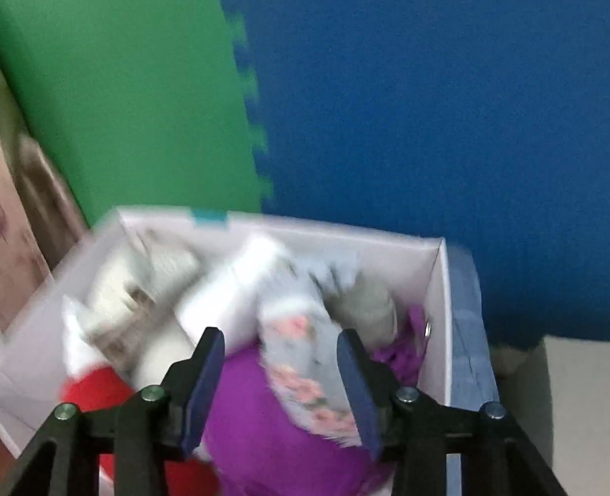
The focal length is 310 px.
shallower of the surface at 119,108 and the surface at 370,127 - the surface at 370,127
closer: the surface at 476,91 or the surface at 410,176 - the surface at 476,91
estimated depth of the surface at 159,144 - 42.8 cm
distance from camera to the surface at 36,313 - 16.0 cm
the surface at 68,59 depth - 33.5 cm
